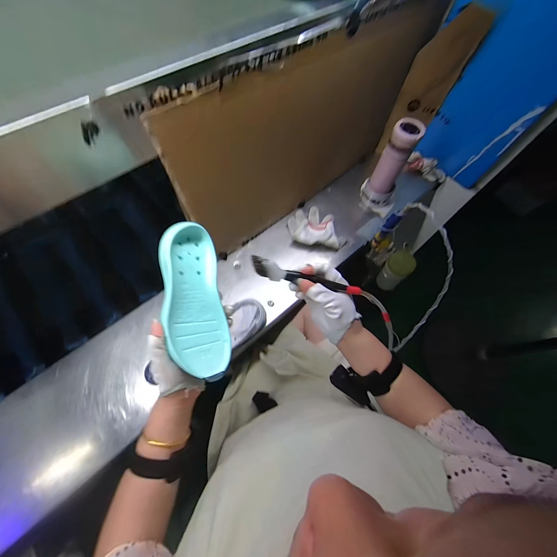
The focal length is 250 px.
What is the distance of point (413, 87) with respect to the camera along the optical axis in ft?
2.13

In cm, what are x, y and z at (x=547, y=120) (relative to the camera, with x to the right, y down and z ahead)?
(58.2, -34.3, 54.4)

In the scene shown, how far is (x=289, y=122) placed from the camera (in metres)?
0.59

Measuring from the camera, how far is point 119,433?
491 millimetres

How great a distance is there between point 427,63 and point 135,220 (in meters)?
0.88

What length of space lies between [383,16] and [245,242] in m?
0.51

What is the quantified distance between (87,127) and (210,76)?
0.17 meters

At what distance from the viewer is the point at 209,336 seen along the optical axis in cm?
35.3

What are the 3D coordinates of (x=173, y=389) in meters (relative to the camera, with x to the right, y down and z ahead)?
(-0.133, 0.141, 0.320)

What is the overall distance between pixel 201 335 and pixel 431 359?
4.715 ft

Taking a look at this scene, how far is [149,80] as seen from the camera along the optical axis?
0.29 metres

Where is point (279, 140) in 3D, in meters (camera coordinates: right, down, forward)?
(0.001, -0.335, 0.611)

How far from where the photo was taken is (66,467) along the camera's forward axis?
0.47 m

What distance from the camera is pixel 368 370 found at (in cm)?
36.9

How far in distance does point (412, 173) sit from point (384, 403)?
72.2cm

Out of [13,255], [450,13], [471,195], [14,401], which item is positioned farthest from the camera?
[471,195]

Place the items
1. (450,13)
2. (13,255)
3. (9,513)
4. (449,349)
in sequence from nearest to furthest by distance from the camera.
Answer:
(9,513), (450,13), (13,255), (449,349)

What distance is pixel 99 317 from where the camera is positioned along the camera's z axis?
2.041 feet

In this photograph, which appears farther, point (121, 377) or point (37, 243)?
point (37, 243)

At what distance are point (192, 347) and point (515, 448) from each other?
5.816 feet

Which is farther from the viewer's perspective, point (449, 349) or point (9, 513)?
point (449, 349)

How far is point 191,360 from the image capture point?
32.6 centimetres
